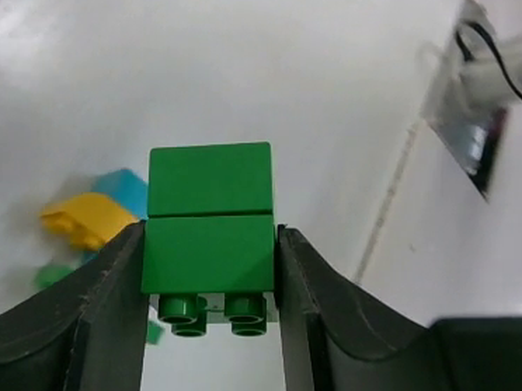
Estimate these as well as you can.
In real life, the green brick is about 0.031 m long.
